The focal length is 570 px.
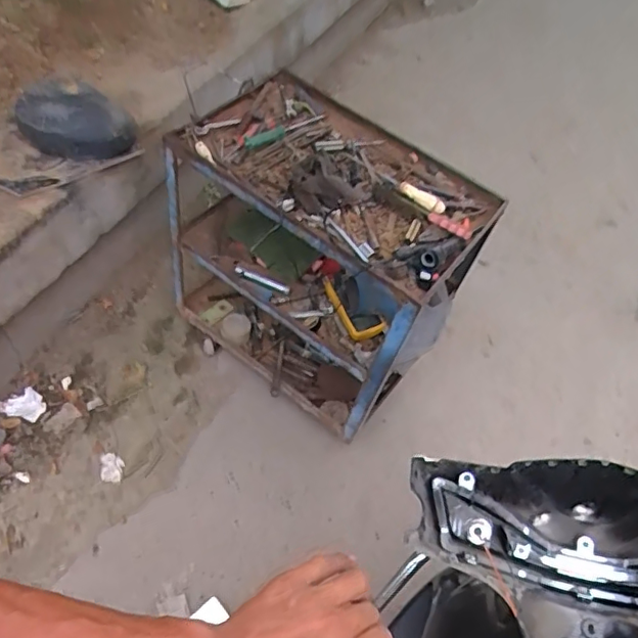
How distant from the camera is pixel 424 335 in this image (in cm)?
135.4

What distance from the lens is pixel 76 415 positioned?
5.181 feet

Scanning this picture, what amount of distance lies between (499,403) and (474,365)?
0.240 m

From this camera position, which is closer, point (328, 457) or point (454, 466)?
point (454, 466)

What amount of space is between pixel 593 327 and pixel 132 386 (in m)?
1.584

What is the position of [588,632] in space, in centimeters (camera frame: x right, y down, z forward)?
(30.7, 35.7, 64.8)

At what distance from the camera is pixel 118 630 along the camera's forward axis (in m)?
0.353

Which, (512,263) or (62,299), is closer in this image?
(62,299)

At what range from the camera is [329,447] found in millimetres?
1588

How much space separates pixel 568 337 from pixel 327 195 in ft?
4.180

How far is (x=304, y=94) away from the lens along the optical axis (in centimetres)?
137.9

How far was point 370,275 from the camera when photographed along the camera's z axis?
1.068 metres

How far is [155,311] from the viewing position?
1.805m

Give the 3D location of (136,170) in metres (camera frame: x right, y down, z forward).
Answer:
(-0.535, -0.436, 1.666)

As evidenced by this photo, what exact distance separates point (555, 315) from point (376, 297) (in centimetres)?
100.2

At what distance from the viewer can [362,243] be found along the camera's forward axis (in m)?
1.121

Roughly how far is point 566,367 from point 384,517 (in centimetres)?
88.4

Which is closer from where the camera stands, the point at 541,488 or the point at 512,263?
the point at 541,488

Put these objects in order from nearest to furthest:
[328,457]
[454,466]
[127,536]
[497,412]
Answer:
[454,466] → [127,536] → [328,457] → [497,412]

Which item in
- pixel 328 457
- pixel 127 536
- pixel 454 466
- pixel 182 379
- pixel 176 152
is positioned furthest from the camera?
pixel 182 379

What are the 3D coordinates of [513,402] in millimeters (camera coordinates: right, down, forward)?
(693, 297, 2024)

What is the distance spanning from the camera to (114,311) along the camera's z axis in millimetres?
1731

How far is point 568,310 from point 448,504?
1.571 meters
